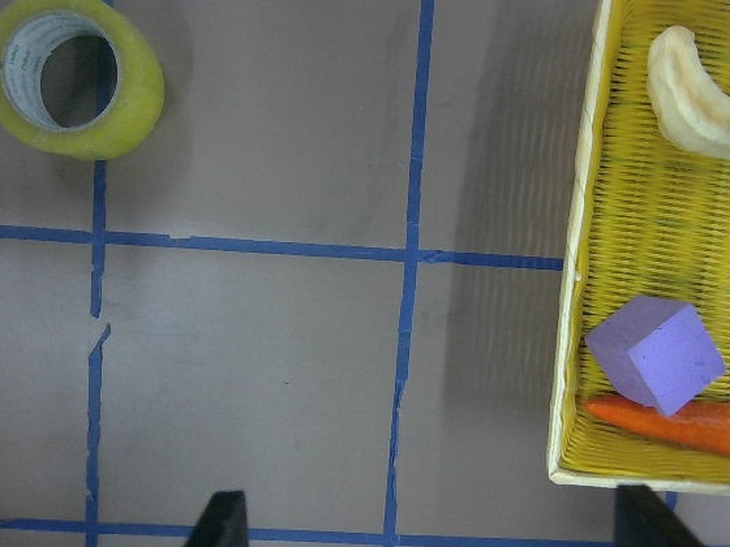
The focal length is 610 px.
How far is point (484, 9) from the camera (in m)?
0.46
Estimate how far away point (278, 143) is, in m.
0.47
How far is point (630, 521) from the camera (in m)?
0.14
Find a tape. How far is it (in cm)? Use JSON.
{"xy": [44, 18], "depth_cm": 41.2}
